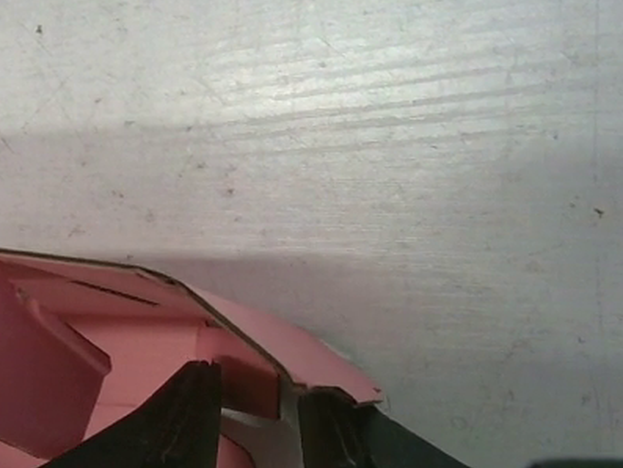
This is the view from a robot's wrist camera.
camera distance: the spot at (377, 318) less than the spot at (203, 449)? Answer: no
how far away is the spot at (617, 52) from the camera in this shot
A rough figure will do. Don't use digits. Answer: thirteen centimetres
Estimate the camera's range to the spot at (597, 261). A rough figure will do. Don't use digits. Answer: thirteen centimetres
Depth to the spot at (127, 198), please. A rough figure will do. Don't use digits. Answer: sixteen centimetres
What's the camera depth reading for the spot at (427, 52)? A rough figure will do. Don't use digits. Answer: fourteen centimetres
